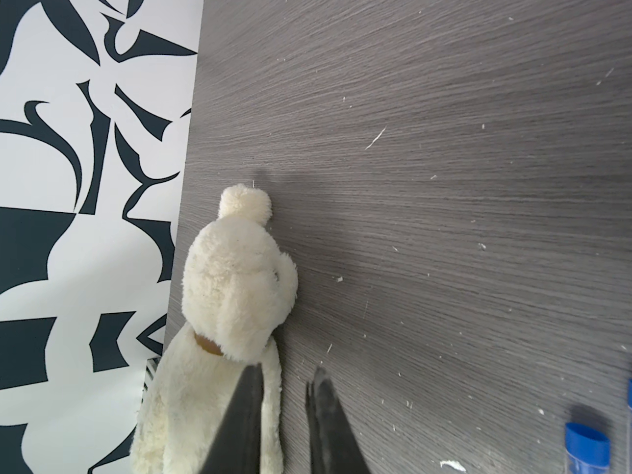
Could you tell me the side and height adjustment to line the gripper up with the test tube near [586, 442] in centimeters? Answer in JSON. Count right and up as positive.
Answer:
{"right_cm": 13.2, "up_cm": -7.4}
Check the distance from my fingertips to the cream plush dog. In centimeters, please. Answer in JSON.
Answer:
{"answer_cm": 17.4}
Determine if the end effector, advanced 4 cm along its pointing direction, would still be short of the test tube near [586, 442]. Answer in JSON.
Answer:
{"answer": false}
